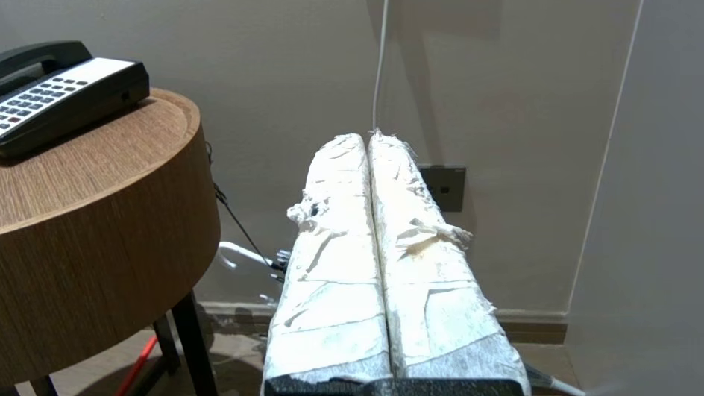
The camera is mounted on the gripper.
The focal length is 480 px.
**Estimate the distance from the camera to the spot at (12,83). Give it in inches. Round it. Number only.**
22

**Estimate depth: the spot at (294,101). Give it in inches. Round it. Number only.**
30

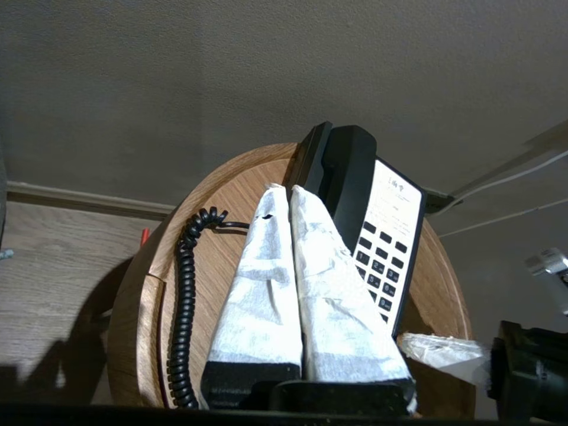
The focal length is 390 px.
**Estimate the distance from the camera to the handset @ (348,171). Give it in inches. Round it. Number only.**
14

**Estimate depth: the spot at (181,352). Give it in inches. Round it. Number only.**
12

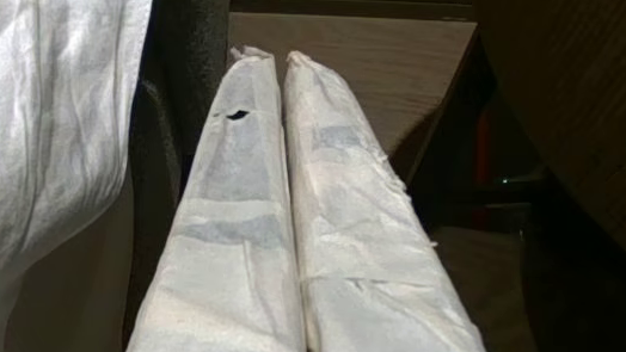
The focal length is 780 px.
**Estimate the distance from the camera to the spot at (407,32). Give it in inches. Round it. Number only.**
36

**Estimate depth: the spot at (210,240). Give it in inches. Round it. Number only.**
4

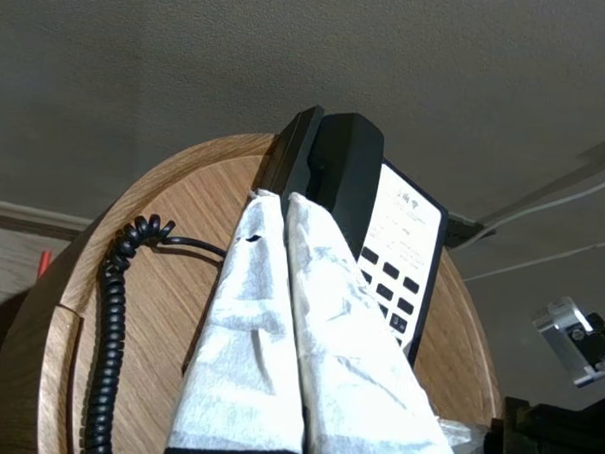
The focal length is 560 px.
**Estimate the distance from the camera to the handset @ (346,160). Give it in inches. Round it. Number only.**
15

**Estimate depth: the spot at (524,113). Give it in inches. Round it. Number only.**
24

